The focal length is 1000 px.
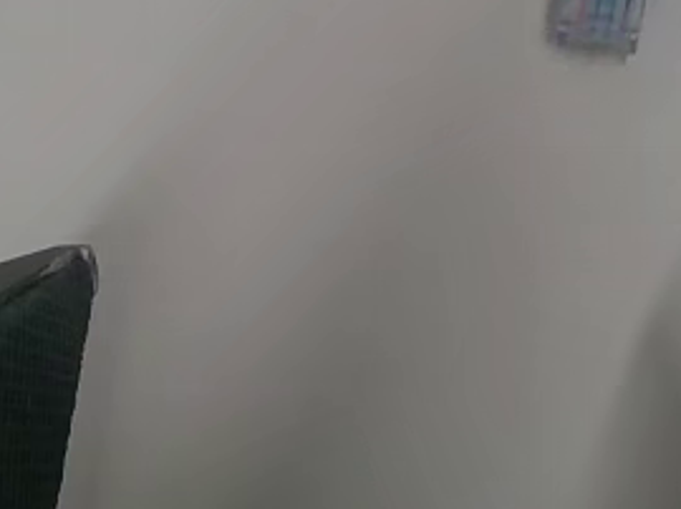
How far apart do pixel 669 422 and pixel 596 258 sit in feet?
0.075

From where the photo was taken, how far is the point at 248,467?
0.120 m

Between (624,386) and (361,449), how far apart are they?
3.5 cm

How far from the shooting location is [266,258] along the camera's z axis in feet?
0.430

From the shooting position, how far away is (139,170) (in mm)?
134

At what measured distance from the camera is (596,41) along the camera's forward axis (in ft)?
0.467

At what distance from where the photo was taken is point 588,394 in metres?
0.127

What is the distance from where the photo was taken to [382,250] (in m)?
0.133

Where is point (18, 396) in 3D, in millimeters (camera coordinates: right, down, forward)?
(-26, 12, 82)

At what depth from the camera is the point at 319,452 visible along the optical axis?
0.123m

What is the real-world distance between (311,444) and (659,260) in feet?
0.172

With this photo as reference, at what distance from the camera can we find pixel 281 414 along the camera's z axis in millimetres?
124

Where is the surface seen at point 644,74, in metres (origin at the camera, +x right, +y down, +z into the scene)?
(0.044, -0.026, 0.143)

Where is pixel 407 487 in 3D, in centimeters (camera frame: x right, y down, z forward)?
(0.8, 2.8, 12.2)

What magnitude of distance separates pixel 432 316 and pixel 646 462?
32 mm

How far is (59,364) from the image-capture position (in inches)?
3.65
